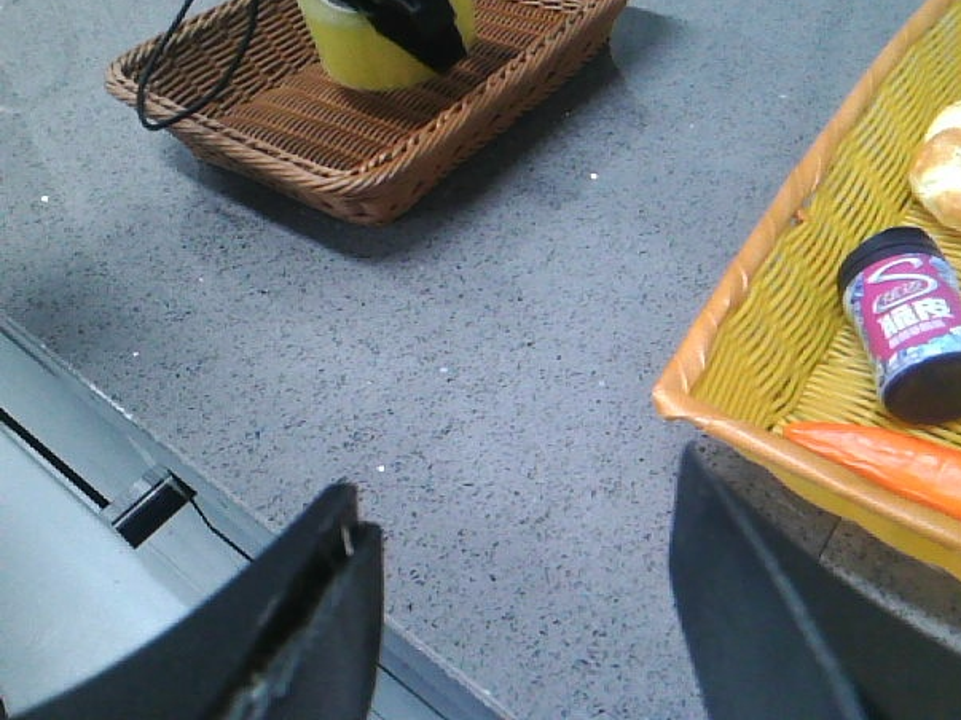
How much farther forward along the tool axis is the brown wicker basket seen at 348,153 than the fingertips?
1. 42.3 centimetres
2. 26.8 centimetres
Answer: 1
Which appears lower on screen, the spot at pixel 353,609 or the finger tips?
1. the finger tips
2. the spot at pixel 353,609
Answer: 2
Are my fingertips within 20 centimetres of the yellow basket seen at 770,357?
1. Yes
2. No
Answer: 2
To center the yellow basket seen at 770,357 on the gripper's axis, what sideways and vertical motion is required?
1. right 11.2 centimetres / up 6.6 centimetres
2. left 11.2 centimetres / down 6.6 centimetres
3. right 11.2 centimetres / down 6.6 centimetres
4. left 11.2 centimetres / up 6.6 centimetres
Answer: 3
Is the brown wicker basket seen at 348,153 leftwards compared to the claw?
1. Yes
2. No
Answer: 1
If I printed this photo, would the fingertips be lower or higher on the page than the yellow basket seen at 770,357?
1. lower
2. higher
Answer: 1
